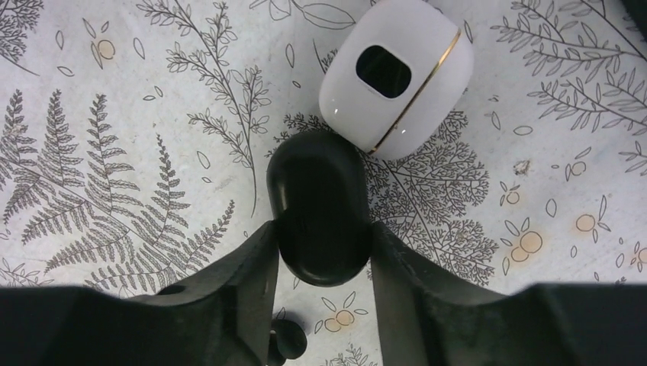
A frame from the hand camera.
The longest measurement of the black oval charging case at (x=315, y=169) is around 6 cm.
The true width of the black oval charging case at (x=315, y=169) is 4 cm.
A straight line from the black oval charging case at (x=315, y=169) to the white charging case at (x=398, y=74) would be 4 cm long.
